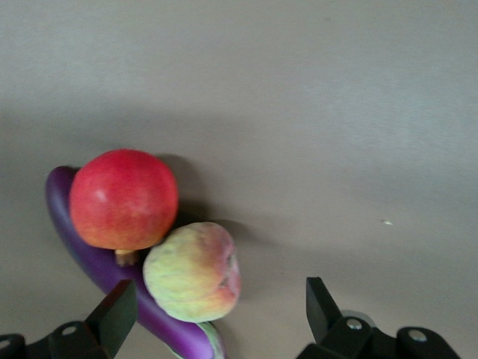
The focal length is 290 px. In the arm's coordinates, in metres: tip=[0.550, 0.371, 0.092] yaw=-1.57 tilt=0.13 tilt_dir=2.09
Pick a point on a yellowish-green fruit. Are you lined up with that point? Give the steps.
Yellowish-green fruit: pixel (193, 271)
Where the gripper would land: (235, 242)
Gap right in the image ≈ -0.025 m
Gap up in the image ≈ -0.008 m
Image right, in the arm's axes = (cos(yaw), sin(yaw)) = (cos(-1.57), sin(-1.57)) = (0.001, -1.000)
Image up, in the arm's axes = (-sin(yaw), cos(yaw)) = (1.000, 0.001)
Move = gap right · image right + gap up · image up = -0.025 · (0.001, -1.000) + (-0.008) · (1.000, 0.001) = (-0.008, 0.025) m
Target = tip + move = (0.550, 0.371) + (-0.008, 0.025) = (0.542, 0.396) m
Distance to move = √((-0.008)² + 0.025²) = 0.026 m
Lined up (within 0.02 m)? 0.026 ≥ 0.02, so no
